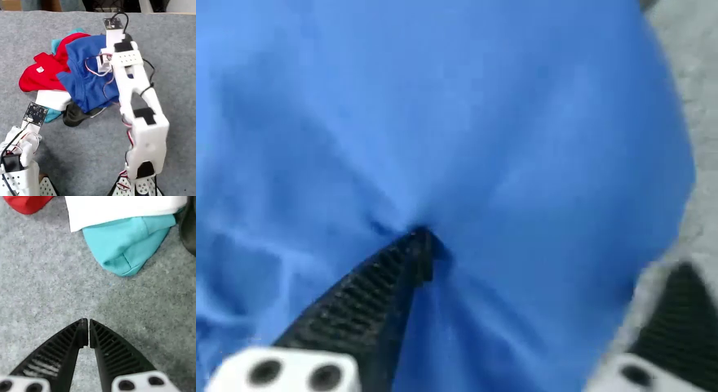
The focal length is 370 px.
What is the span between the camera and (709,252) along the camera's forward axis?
0.170 m

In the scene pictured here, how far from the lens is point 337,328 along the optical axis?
3.43 inches

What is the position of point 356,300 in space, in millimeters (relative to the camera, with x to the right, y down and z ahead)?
(-25, 28, 97)

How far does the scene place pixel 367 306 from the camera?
0.096 metres

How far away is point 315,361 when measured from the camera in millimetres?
74

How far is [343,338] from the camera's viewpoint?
0.085 m

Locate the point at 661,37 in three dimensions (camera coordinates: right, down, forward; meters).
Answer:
(0.089, -0.066, 0.159)

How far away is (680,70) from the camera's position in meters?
0.160

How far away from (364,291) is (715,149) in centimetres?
16.0

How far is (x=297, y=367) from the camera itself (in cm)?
7.3

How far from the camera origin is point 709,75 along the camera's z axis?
0.522 feet

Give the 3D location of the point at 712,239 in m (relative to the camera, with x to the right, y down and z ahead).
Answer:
(0.118, 0.022, 0.169)

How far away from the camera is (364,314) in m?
0.093
